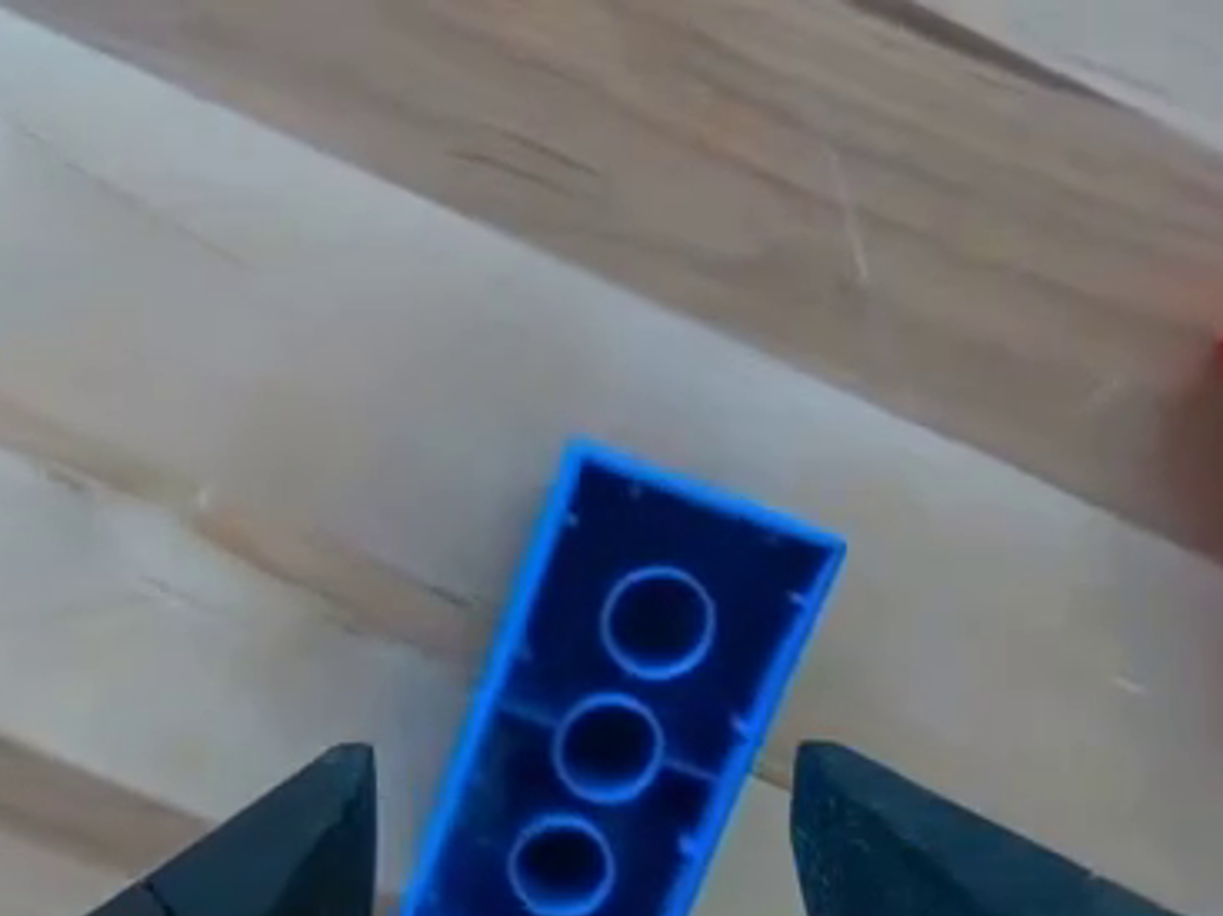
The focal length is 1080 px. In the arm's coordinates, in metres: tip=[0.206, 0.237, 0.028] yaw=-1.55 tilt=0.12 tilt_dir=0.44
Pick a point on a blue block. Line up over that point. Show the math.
Blue block: pixel (678, 581)
Where the gripper would land: (591, 723)
Error right in the picture ≈ 0.009 m
Error up in the picture ≈ 0.018 m
Picture right, in the arm's axes = (cos(yaw), sin(yaw)) = (cos(-1.55), sin(-1.55)) = (0.021, -1.000)
Picture up, in the arm's axes = (-sin(yaw), cos(yaw)) = (1.000, 0.021)
Move = error right * picture right + error up * picture up = 0.009 * (0.021, -1.000) + 0.018 * (1.000, 0.021) = (0.018, -0.009) m
New position = tip + move = (0.206, 0.237) + (0.018, -0.009) = (0.224, 0.228) m
Distance to move = sqrt(0.018^2 + (-0.009)^2) = 0.02012 m
Lined up before moving (within 0.02 m)? 0.02012 >= 0.02, so no
